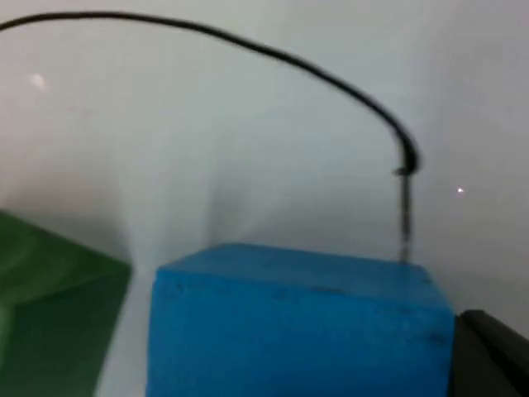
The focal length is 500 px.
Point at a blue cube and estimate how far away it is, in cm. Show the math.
Location: (297, 323)
Endpoints: (150, 320), (454, 320)
Size in pixels = 454 - 150 = 304 px
Actual size: about 5.6 cm
Depth = focal length * actual size / size in pixels = 500 * 5.6 / 304 = 9.2 cm
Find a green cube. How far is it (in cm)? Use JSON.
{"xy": [50, 307], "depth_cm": 11.1}
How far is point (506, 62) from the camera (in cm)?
12.4
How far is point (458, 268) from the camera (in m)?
0.127
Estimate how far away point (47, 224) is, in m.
0.148
